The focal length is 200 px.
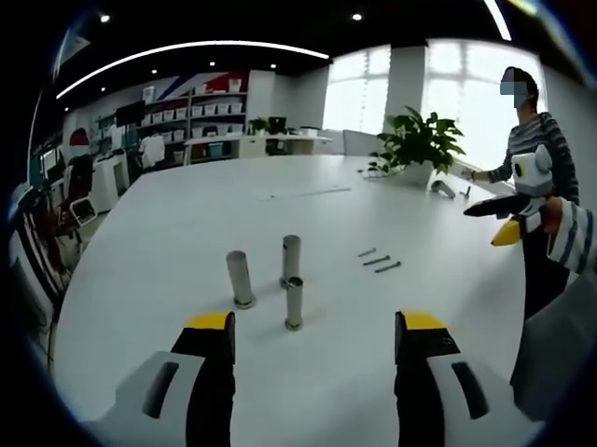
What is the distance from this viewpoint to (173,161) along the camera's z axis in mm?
3891

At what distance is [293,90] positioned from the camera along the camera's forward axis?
4.791 metres

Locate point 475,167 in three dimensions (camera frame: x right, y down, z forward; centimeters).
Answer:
(191.7, -70.5, 162.2)

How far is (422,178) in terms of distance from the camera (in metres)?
0.760

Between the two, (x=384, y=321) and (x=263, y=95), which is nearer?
(x=384, y=321)

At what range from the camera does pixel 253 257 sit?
0.271 m

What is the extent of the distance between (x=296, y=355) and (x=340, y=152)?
389.1 centimetres

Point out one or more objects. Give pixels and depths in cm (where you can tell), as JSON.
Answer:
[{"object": "potted plant", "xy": [420, 140], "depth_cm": 69.8}, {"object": "person", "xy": [532, 140]}]

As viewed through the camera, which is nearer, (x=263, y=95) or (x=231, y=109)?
(x=231, y=109)

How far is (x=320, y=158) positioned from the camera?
1051mm

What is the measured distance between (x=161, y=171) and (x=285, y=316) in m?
0.911

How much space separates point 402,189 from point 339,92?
383.1cm

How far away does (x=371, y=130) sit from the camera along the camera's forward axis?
2981 mm

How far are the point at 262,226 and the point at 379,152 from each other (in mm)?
1436

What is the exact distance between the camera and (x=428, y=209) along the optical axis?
53.1 cm

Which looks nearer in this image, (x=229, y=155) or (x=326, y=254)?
(x=326, y=254)

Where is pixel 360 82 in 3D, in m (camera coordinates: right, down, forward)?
(0.923, -2.710, 2.859)

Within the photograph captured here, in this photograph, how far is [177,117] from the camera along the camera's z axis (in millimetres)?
3559
